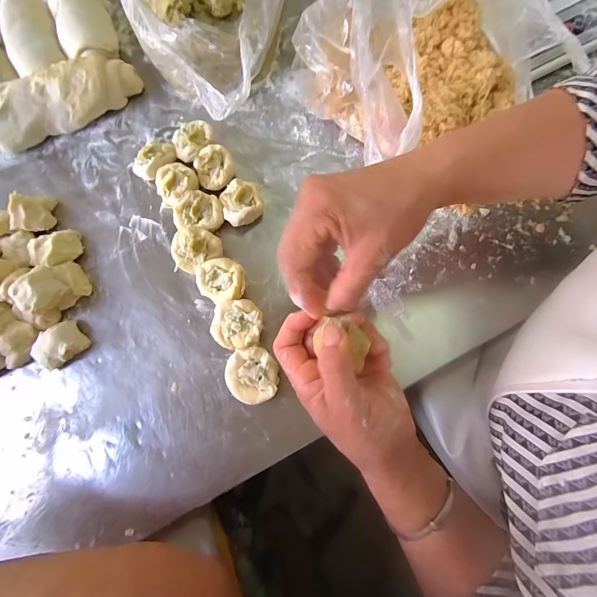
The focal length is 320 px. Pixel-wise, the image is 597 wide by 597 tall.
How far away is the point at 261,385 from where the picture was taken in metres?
0.312

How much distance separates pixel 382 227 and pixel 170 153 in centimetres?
30.6

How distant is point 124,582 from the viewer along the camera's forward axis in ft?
0.658

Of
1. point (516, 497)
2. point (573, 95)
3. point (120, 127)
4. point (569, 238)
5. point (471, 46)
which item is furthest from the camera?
point (120, 127)

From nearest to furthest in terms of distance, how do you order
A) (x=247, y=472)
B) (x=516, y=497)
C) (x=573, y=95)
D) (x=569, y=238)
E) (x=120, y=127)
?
(x=516, y=497)
(x=573, y=95)
(x=247, y=472)
(x=569, y=238)
(x=120, y=127)

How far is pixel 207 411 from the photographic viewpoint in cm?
33.2

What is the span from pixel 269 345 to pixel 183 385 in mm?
99

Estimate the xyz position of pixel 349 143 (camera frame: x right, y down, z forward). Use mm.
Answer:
(65, -199, 415)

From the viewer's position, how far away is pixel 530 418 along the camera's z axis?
205 millimetres

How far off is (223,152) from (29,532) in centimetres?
43.7

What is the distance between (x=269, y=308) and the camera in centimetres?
35.7

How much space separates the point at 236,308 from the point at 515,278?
0.967 ft

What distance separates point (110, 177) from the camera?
0.413 m

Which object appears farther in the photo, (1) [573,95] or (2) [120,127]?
(2) [120,127]

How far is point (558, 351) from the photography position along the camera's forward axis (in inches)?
8.47

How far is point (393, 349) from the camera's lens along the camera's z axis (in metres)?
0.334

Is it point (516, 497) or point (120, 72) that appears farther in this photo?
point (120, 72)

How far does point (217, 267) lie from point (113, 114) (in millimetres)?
285

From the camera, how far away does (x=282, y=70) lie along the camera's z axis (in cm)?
44.9

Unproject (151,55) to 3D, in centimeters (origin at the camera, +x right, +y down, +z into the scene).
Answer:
(-18.4, -30.4, 40.6)

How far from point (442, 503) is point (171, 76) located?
55.0 centimetres

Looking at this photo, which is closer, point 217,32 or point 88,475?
point 88,475

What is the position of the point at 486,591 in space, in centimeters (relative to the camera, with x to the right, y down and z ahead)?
(13.0, 20.1, 22.3)
